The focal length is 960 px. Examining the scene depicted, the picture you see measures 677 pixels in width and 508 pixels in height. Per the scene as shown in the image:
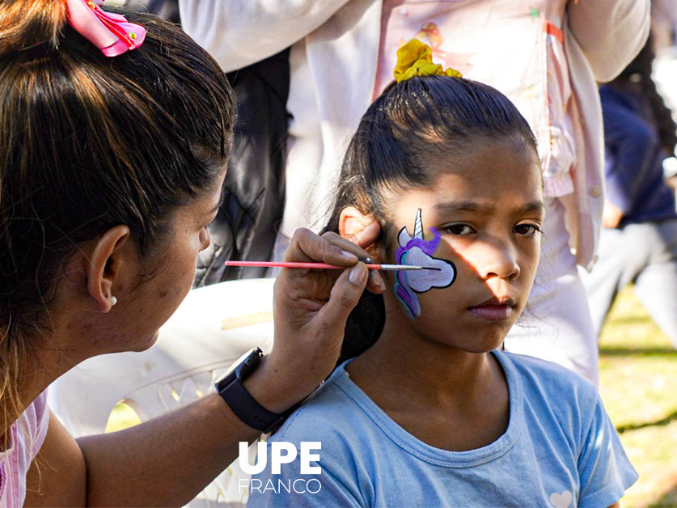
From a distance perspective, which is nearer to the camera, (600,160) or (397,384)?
(397,384)

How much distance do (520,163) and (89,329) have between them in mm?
737

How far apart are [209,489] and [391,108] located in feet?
2.82

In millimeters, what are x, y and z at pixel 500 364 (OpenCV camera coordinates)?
(286, 196, 1723)

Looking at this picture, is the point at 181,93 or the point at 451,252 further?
the point at 451,252

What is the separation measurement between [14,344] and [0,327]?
3cm

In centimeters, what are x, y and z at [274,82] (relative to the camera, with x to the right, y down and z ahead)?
(-15, -39, 220)

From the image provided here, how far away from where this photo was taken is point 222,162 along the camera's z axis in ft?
4.31

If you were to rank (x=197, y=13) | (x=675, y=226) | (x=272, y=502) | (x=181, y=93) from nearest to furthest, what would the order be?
(x=181, y=93)
(x=272, y=502)
(x=197, y=13)
(x=675, y=226)

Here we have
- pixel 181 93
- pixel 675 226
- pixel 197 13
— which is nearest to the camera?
pixel 181 93

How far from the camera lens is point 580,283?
93.9 inches

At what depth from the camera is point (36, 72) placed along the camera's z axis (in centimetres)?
113

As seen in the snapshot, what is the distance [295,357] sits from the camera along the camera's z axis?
1537mm

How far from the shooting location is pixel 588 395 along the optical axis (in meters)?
1.72

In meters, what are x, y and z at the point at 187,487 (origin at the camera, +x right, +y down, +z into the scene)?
(-0.26, 0.40, 1.64)

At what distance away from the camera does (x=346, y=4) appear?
2.13 metres

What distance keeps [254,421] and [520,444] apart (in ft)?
1.43

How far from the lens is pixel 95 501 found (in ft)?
5.30

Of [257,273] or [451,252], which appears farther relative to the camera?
[257,273]

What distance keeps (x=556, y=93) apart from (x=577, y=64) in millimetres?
151

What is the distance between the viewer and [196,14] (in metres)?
2.11

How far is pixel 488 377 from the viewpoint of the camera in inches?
65.8

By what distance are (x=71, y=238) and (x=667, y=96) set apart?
6111 millimetres
